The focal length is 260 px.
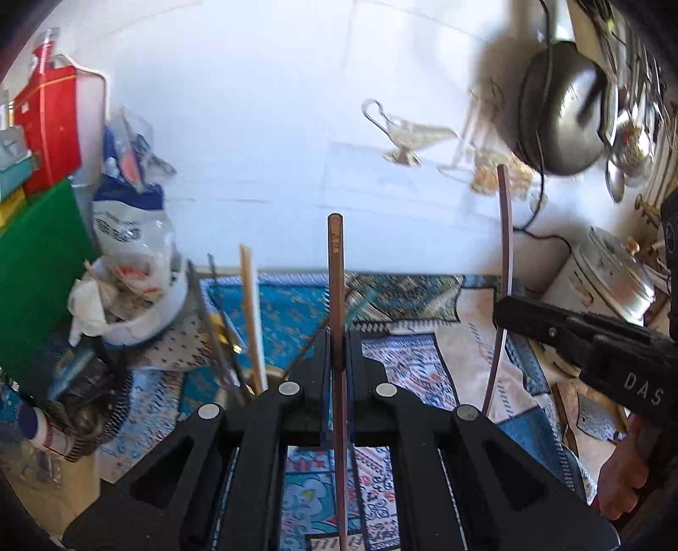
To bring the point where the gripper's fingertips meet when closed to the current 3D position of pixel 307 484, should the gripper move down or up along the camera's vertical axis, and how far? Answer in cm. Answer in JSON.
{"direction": "down", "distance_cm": 21.1}

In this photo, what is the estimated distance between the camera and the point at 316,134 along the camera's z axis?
0.29m

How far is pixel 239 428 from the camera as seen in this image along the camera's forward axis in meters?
0.06

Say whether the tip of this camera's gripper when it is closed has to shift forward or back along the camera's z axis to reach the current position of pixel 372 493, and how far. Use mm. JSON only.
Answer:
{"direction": "forward", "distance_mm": 96}

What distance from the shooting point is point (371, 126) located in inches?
11.26

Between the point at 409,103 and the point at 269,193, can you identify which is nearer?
the point at 409,103

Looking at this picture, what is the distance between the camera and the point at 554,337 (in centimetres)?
9.2

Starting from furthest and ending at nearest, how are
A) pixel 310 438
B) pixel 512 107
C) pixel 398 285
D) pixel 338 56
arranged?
pixel 398 285 → pixel 512 107 → pixel 338 56 → pixel 310 438

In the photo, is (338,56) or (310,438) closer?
(310,438)

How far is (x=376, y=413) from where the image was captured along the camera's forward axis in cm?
7.0

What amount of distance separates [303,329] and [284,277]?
0.291ft

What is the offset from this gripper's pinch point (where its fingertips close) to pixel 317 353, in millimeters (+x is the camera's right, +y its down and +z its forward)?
(-9, -3, -31)

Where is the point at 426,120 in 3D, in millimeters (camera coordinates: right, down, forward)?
(111, -196, 281)

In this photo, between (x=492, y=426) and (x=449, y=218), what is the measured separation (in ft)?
1.23

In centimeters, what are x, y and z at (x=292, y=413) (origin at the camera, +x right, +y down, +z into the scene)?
(-1.5, 4.4, 7.2)

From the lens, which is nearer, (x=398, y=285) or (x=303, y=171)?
(x=303, y=171)

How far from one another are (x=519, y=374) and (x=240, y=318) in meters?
0.51

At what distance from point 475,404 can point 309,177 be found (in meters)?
0.42

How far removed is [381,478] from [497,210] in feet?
1.44

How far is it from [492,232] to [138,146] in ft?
1.73

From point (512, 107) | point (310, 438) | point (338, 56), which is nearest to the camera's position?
point (310, 438)

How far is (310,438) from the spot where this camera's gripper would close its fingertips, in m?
0.07

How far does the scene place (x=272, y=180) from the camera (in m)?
0.33

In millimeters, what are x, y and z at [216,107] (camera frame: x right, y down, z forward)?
(-153, -205, 248)

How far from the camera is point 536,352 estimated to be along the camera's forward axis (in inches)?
16.69

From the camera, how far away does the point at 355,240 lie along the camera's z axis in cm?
40.1

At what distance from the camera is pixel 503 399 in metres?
0.34
